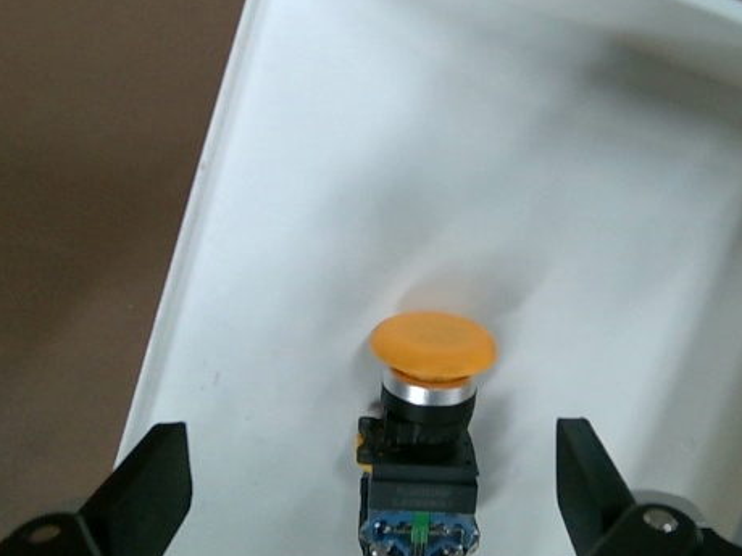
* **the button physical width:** 0.04 m
